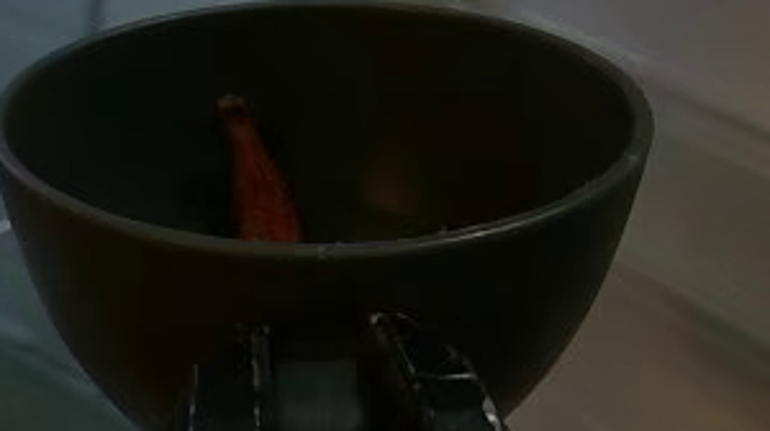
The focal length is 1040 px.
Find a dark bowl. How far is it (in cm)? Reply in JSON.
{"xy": [463, 152], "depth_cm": 17.9}
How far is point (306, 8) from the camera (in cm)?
18.5
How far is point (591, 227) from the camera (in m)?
0.119
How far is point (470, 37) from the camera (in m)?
0.175
